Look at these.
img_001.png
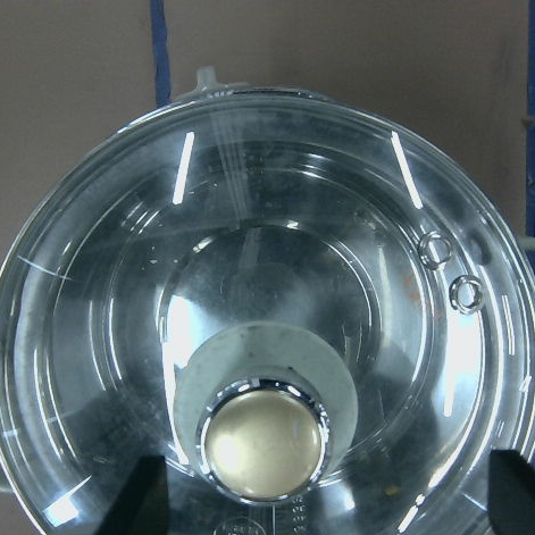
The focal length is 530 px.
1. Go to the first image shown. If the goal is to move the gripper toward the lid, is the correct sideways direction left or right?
right
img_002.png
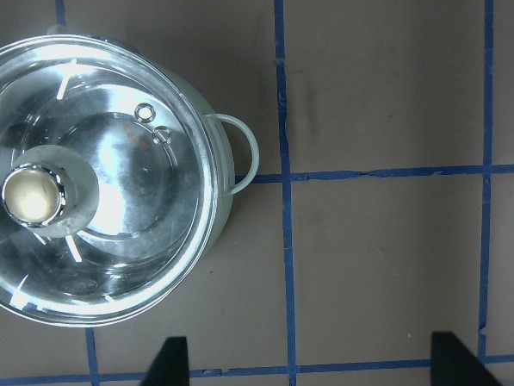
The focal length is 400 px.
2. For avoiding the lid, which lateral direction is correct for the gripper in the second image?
right
